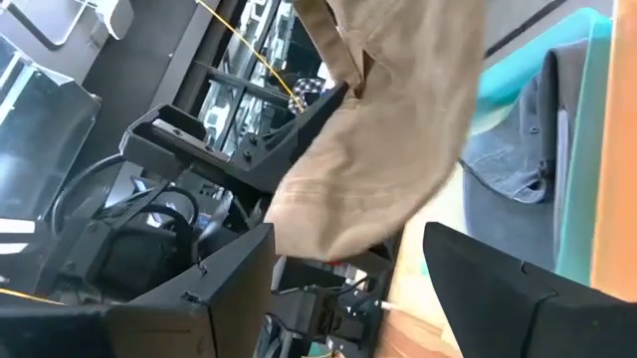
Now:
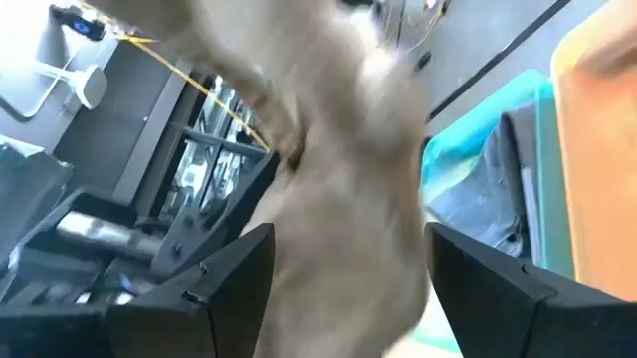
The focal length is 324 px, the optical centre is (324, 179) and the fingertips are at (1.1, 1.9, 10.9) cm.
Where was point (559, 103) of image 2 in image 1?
[614, 44]
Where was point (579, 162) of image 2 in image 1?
[624, 107]
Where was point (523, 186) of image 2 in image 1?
[557, 129]
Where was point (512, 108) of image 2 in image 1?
[560, 45]
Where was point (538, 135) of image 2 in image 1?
[584, 77]
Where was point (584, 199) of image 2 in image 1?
[618, 152]
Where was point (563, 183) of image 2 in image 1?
[602, 129]
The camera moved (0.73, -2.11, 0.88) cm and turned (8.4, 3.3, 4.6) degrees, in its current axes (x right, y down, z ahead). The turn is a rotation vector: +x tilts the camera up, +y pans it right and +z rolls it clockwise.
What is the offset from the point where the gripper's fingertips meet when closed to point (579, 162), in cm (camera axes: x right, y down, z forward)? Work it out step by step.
Same point in image 1: (624, 107)
Lens distortion: small, but the parallax is too slight for a reliable depth
Depth by eye ~ 23.9 cm
Right of the camera ~ 19.1 cm
Down from the camera ~ -1.2 cm
Offset = (right, down, depth) - fingertips = (19.1, -1.2, 23.9) - (1.1, 1.9, 10.9) = (18.0, -3.1, 13.0) cm
Is that point where the fingertips would close? no
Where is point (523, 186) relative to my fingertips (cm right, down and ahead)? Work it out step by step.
Same point in image 1: (557, 129)
Lens distortion: small
Corrected for the turn = (557, 129) rotated by (-8.4, -3.3, -4.6) degrees = (524, 161)
Shift in y = 161 - 186 = -25 px
Pixels from centre = 161 - 179 = -18 px
Depth = (focal length * move down - pixels from centre * move ahead) / shift = (324 * (-2.11) - (-18) * 0.88) / (-25) = (-683.64 - (-15.84)) / (-25) = -667.8 / (-25) = 26.7 cm
Right of the camera ~ 16.6 cm
Down from the camera ~ 0.6 cm
Offset = (right, down, depth) - fingertips = (16.6, 0.6, 26.7) - (1.1, 1.9, 10.9) = (15.5, -1.3, 15.8) cm
Is that point where the fingertips would close? no
